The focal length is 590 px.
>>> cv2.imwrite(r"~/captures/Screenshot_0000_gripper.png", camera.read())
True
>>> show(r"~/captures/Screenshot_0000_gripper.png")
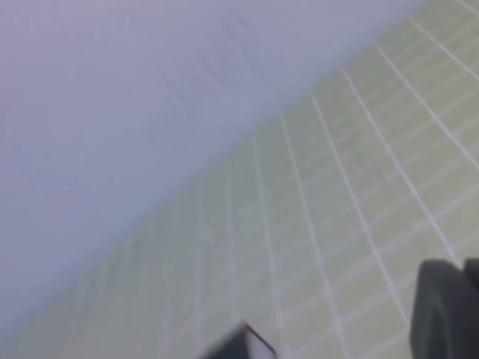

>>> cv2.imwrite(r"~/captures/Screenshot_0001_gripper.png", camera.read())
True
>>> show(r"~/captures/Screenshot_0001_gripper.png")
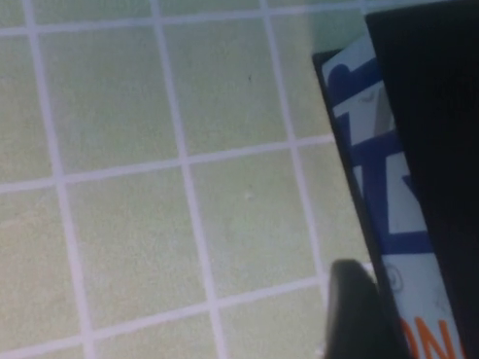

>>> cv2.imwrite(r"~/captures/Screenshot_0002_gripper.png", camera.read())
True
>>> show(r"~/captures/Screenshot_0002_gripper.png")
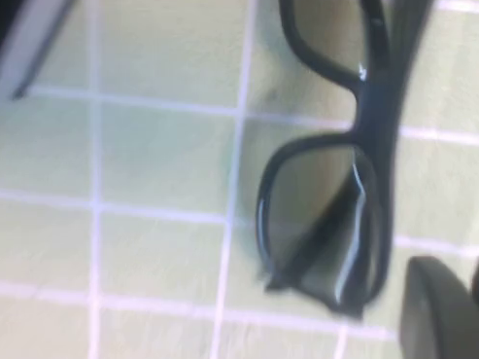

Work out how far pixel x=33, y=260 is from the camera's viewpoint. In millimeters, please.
About 220 millimetres.

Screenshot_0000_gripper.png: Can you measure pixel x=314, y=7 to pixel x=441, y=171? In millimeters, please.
About 308 millimetres.

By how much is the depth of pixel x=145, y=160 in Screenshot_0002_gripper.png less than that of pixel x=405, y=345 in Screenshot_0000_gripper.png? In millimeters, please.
151 millimetres.

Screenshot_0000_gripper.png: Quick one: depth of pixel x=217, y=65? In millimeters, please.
About 715 millimetres.

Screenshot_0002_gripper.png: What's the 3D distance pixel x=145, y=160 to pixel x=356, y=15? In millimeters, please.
About 83 millimetres.

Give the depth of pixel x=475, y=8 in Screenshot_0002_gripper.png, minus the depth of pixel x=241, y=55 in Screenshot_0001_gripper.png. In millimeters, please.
-29 millimetres.

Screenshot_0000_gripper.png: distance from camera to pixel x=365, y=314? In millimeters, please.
About 394 millimetres.

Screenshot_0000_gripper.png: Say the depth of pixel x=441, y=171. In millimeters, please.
About 453 millimetres.

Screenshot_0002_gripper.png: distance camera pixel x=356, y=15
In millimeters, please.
About 179 millimetres.

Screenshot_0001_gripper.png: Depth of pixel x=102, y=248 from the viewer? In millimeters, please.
About 181 millimetres.

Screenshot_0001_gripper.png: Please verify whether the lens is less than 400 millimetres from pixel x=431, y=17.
Yes.

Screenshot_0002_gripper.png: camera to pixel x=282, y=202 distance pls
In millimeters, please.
About 197 millimetres.

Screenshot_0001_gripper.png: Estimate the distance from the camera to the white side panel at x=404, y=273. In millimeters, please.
About 190 millimetres.

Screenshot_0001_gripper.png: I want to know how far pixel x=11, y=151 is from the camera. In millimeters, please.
About 178 millimetres.

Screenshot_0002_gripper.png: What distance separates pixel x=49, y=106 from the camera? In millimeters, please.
About 197 millimetres.

